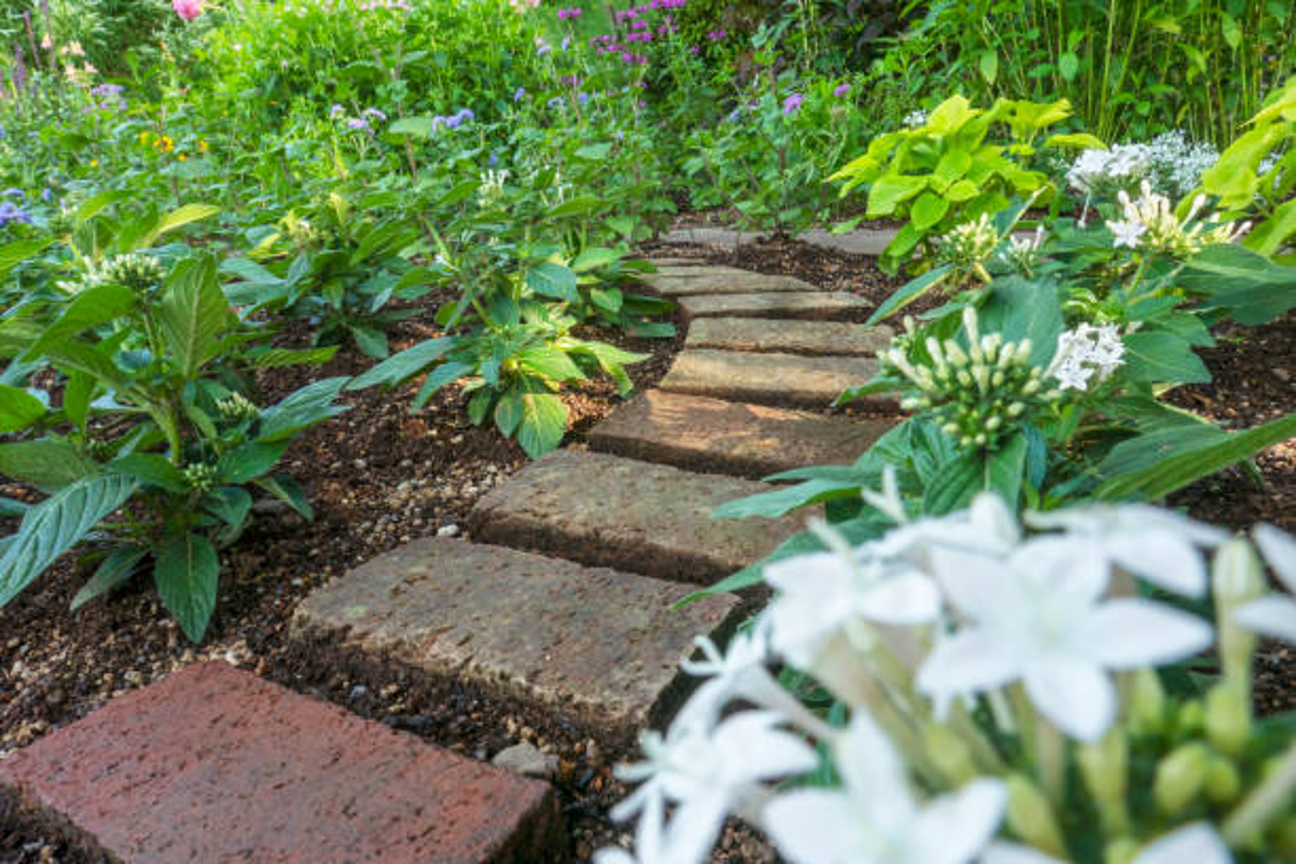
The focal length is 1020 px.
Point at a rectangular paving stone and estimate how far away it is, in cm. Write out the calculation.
Position in the image: (522, 627)
Endpoints: (314, 594), (721, 636)
Size in pixels = sqrt((721 - 314)^2 + (636 - 594)^2) = 409 px
Physical size ≈ 18.8 cm
Depth = focal length * physical size / size in pixels = 1020 * 18.8 / 409 = 46.9 cm
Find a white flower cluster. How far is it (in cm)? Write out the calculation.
Position in the image: (973, 384)
Endpoints: (882, 358), (1053, 399)
Size in pixels = sqrt((1053 - 882)^2 + (399 - 358)^2) = 176 px
Physical size ≈ 5.5 cm
Depth = focal length * physical size / size in pixels = 1020 * 5.5 / 176 = 31.9 cm
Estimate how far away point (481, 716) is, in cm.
43.6
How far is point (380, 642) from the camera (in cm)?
47.3
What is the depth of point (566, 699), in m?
0.423
